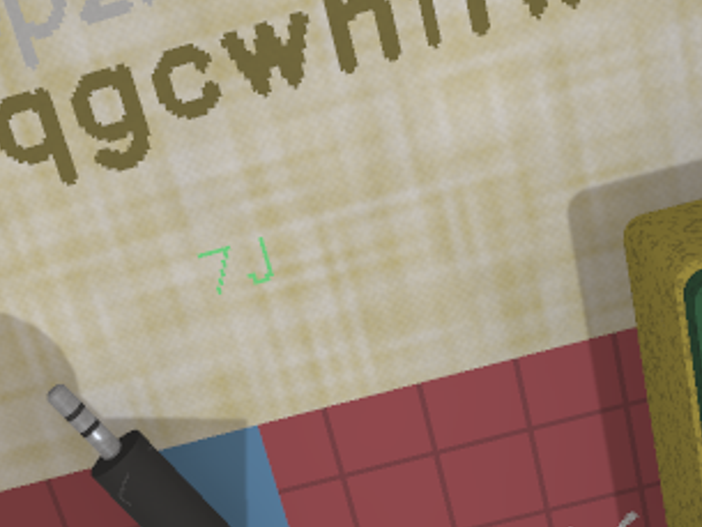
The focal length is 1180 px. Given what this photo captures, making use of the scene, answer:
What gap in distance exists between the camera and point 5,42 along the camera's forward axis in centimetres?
16.4

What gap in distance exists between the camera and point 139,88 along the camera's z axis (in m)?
0.17

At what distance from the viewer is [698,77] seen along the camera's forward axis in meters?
0.17

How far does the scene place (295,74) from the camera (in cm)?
16.9

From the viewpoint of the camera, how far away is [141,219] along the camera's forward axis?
173mm

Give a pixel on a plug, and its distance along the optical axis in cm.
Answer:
(166, 507), 17.7 cm

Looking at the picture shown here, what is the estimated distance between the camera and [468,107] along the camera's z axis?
0.17 metres

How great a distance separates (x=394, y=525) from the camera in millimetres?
193

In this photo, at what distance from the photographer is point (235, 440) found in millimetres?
186
